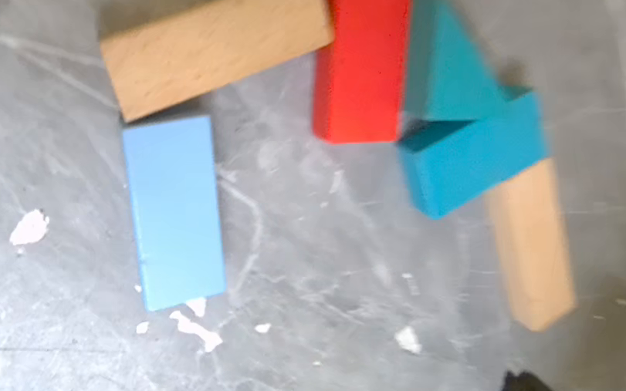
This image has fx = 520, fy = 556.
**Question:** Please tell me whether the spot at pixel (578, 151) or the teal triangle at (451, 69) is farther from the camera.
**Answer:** the spot at pixel (578, 151)

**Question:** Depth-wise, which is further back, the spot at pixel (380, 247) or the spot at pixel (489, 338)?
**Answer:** the spot at pixel (489, 338)

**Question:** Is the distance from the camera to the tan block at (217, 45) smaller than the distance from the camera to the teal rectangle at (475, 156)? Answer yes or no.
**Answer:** yes

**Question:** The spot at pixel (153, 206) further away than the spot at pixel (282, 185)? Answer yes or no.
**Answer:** no

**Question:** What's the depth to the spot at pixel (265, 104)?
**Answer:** around 0.187 m

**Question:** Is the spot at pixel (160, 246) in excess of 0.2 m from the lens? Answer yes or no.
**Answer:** no

